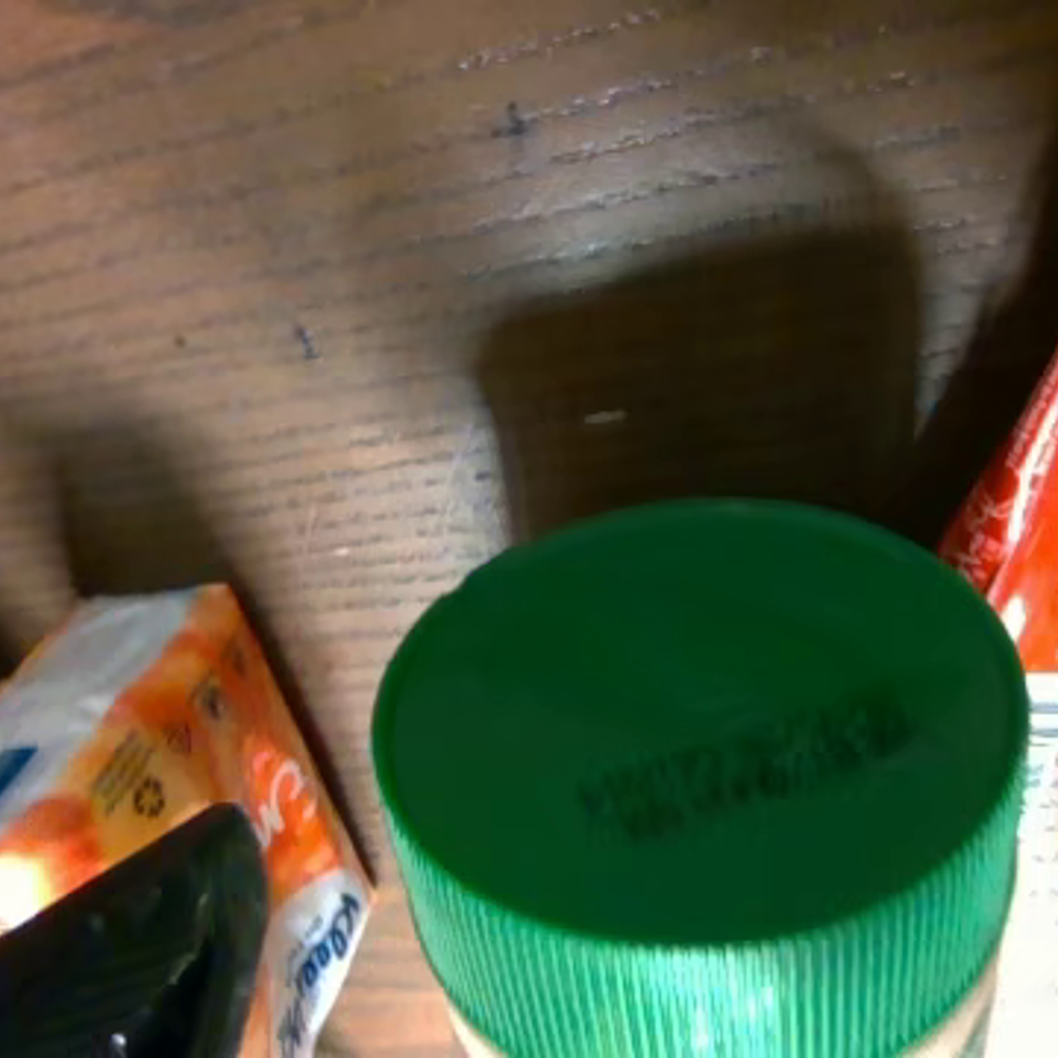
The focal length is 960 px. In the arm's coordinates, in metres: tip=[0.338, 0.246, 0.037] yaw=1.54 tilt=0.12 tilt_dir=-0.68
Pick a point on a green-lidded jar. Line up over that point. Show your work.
Green-lidded jar: at (700, 718)
Where the gripper would land: (696, 600)
Error right in the image ≈ 0.003 m
Error up in the image ≈ 0.016 m, after correcting for the viewing angle (in raw pixels, the point is below the landing spot)
Image right, in the arm's axes = (cos(yaw), sin(yaw)) = (cos(1.54), sin(1.54)) = (0.031, 1.000)
Image up, in the arm's axes = (-sin(yaw), cos(yaw)) = (-1.000, 0.031)
Move = error right × image right + error up × image up = 0.003 × (0.031, 1.000) + 0.016 × (-1.000, 0.031) = (-0.016, 0.003) m
Goal = tip + move = (0.338, 0.246) + (-0.016, 0.003) = (0.322, 0.249) m
Length of the move = √((-0.016)² + 0.003²) = 0.016 m
Lined up to begin with (within 0.02 m)? 0.016 < 0.02, so yes
